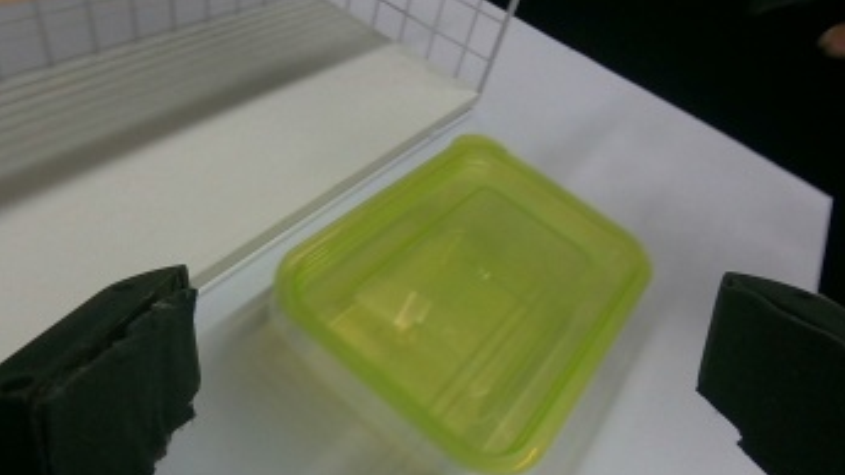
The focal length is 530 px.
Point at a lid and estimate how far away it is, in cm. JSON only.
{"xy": [466, 287], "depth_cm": 26.8}
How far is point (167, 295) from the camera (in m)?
0.080
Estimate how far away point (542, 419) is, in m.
0.182
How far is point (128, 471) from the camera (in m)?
0.069
